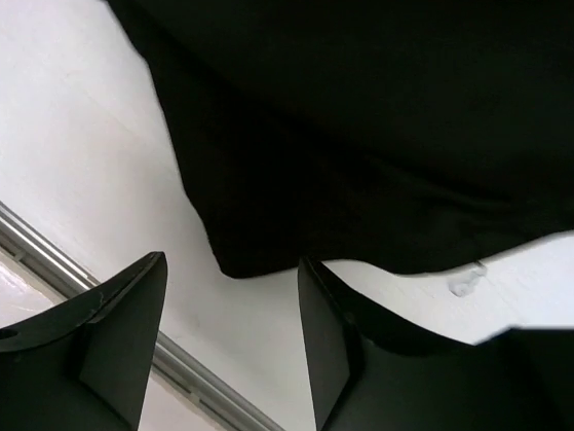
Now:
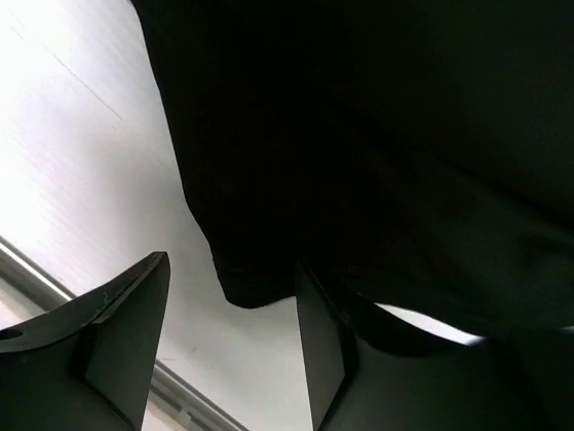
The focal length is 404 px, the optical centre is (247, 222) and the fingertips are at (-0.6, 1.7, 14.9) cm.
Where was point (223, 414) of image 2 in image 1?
[232, 399]
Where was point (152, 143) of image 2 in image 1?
[158, 154]
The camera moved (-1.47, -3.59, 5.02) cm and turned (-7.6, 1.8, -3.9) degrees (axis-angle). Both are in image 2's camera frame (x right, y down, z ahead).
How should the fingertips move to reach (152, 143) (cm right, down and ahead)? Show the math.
In image 1: (158, 154)
Lens distortion: small
Corrected for the turn = (158, 154) rotated by (7.6, -1.8, 3.9) degrees = (148, 90)
Parallax in y = 90 - 143 = -53 px
Pixels from centre = 90 - 222 = -132 px
Depth = (focal length * move down - pixels from centre * move ahead) / parallax = (404 * (-3.59) - (-132) * 5.02) / (-53) = (-1450.36 - (-662.64)) / (-53) = -787.72 / (-53) = 14.9 cm
Right of the camera = (x - centre x) * depth / focal length = (152 - 247) * 14.9 / 404 = -3.5 cm
Down from the camera = (y - centre y) * depth / focal length = (143 - 222) * 14.9 / 404 = -2.9 cm
From the fingertips = (right, down, depth) - fingertips = (-3.5, -2.9, 14.9) - (-0.6, 1.7, 14.9) = (-2.9, -4.6, 0.0) cm
Would the fingertips close on that exact spot? no
